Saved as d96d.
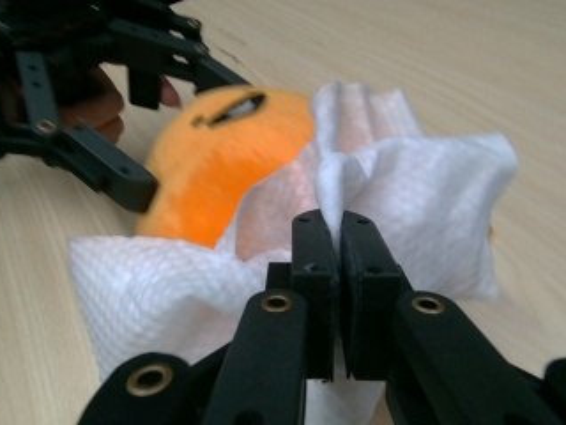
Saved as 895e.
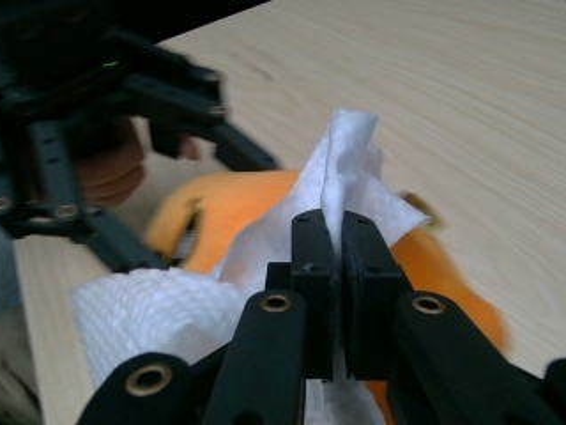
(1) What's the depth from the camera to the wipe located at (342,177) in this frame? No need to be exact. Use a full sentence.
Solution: In camera coordinates, the wipe located at (342,177) has a depth of 100mm.
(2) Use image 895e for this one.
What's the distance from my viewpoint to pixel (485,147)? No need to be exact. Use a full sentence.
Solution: From the lens, pixel (485,147) is about 279mm away.
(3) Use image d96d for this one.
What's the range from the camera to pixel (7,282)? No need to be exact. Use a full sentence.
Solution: Pixel (7,282) sits 232mm from the camera.
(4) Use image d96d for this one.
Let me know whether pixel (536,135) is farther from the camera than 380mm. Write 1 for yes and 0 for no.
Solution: 0
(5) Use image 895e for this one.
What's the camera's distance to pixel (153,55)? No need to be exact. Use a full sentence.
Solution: The z-distance from the camera to pixel (153,55) is 192mm.
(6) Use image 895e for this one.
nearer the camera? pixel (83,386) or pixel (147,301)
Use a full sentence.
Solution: Measured from the camera, the closer of pixel (83,386) and pixel (147,301) is pixel (147,301).
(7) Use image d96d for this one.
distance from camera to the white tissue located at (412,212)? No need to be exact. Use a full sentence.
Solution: Relative to the camera, the white tissue located at (412,212) sits at a depth of 108mm.
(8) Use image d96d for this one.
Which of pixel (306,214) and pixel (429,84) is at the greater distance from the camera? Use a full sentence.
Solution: Depth comparison of pixel (306,214) and pixel (429,84): the farther is pixel (429,84).
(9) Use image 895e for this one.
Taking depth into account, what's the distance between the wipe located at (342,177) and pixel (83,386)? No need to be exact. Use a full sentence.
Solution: Going straight from the wipe located at (342,177) to pixel (83,386) covers 184mm.
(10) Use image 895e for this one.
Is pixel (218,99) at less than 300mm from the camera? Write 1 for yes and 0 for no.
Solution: 1
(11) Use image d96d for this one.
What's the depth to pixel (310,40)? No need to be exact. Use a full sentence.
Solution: Relative to the camera, pixel (310,40) sits at a depth of 399mm.
